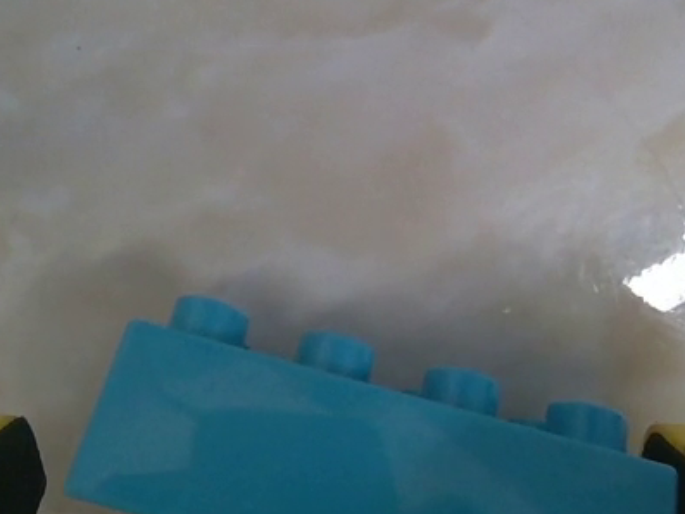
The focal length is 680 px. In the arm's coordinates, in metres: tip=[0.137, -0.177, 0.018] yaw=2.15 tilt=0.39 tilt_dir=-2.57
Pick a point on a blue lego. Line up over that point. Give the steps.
Blue lego: pixel (418, 494)
Where the gripper would land: (334, 455)
Gap right in the image: about 0.009 m
Gap up in the image: about 0.005 m, ignoring height (the point only appears below the landing spot because of the viewpoint)
Image right, in the arm's axes = (cos(yaw), sin(yaw)) = (cos(2.15), sin(2.15)) = (-0.547, 0.837)
Image up, in the arm's axes = (-sin(yaw), cos(yaw)) = (-0.837, -0.547)
Move = gap right * image right + gap up * image up = 0.009 * (-0.547, 0.837) + 0.005 * (-0.837, -0.547) = (-0.009, 0.005) m
Goal = tip + move = (0.137, -0.177) + (-0.009, 0.005) = (0.128, -0.172) m
Distance to move = sqrt((-0.009)^2 + 0.005^2) = 0.010 m
Already lined up (within 0.02 m)? 0.010 < 0.02, so yes
